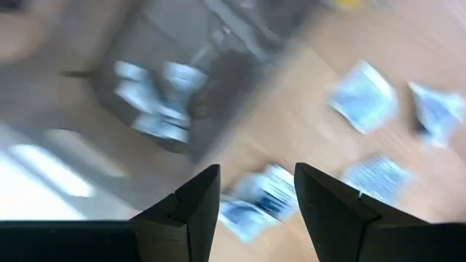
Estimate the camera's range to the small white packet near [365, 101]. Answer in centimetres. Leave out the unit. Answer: 20.5
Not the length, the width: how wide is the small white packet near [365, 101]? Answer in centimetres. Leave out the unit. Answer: 5.6
